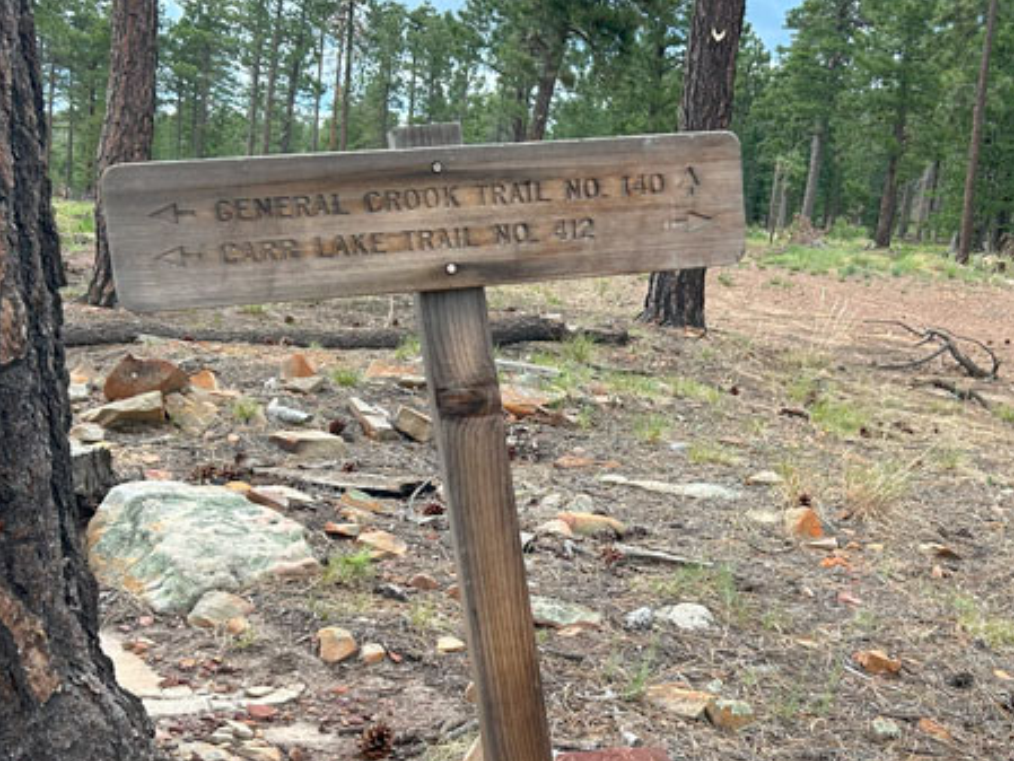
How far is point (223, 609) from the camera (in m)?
3.28
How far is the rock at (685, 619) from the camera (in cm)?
368.8
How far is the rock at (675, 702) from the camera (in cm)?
308.4
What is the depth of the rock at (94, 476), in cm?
402.0
